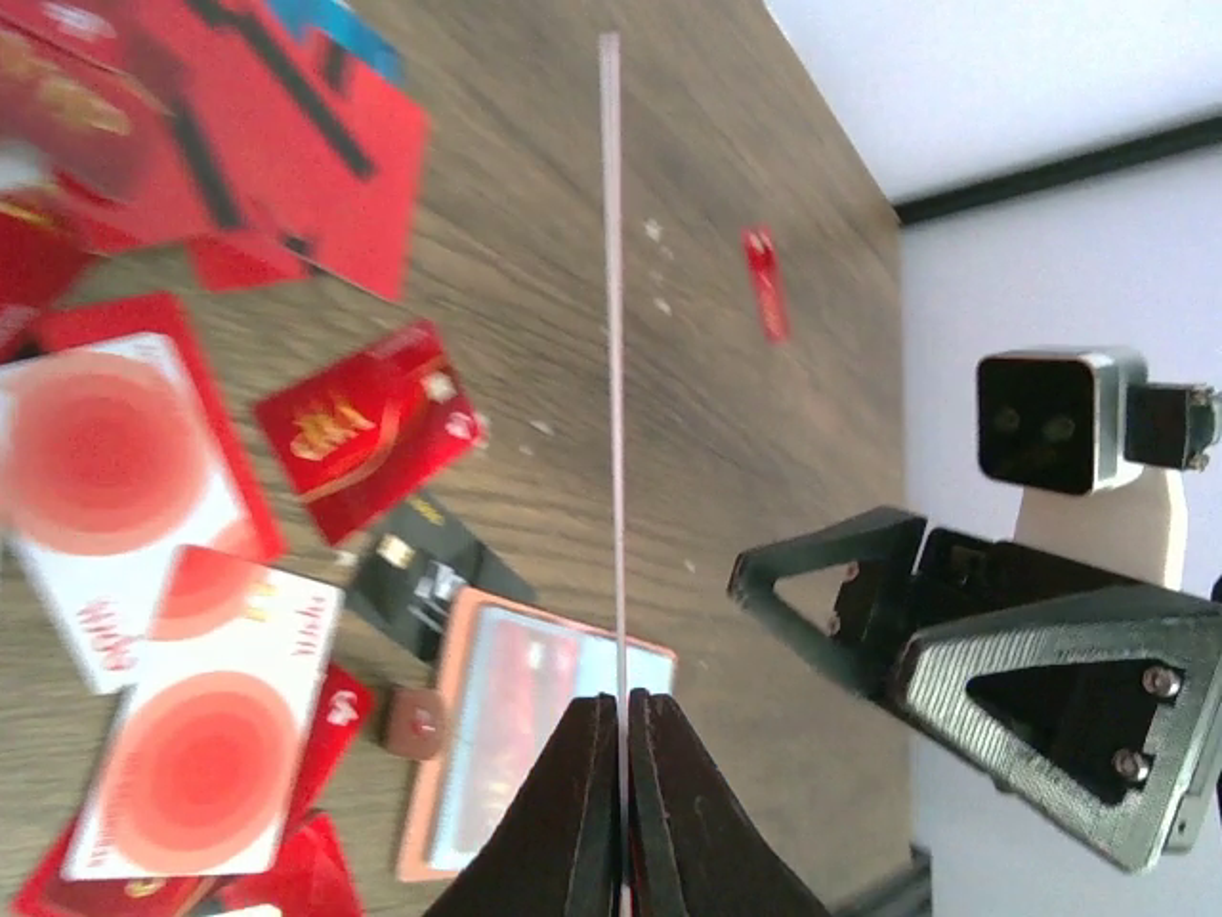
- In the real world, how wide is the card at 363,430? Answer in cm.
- From the image, the width of the card at 363,430 is estimated at 5.3cm.
